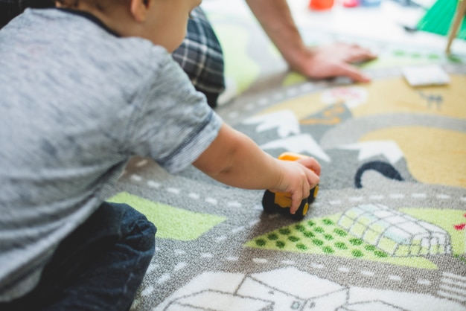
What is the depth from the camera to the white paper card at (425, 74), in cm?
123.1
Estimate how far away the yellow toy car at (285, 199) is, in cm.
83.6
